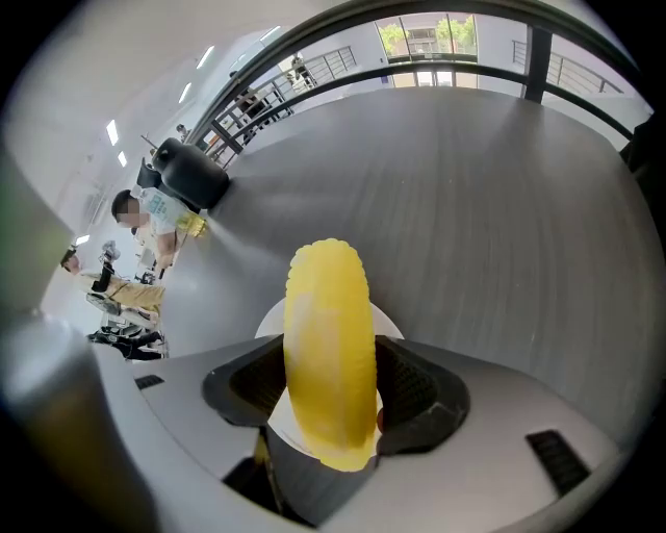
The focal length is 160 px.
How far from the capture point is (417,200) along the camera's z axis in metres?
0.137

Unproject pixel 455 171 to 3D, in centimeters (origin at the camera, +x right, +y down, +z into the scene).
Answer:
(13.0, -9.7, 13.0)

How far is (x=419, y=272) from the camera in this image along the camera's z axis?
0.382 ft

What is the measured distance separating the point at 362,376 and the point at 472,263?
0.378 ft

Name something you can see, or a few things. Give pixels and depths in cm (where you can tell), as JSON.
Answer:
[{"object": "yellow corn cob", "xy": [331, 345], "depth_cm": 6.9}, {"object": "small white plate", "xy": [269, 322]}]

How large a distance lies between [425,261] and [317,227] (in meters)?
0.116

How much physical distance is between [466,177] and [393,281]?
0.137 meters

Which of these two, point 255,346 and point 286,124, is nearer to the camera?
point 255,346

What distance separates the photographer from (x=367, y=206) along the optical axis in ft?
0.518

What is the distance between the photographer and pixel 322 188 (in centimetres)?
19.7

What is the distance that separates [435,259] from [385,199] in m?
0.079

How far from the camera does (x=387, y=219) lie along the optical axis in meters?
0.144

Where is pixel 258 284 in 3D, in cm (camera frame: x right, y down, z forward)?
(-9.5, 2.9, 18.6)

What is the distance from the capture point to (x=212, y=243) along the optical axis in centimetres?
28.7

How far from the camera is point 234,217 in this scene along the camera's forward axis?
28.0cm

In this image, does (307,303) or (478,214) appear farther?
(478,214)

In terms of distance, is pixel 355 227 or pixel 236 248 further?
pixel 236 248

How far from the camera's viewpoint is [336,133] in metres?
0.240
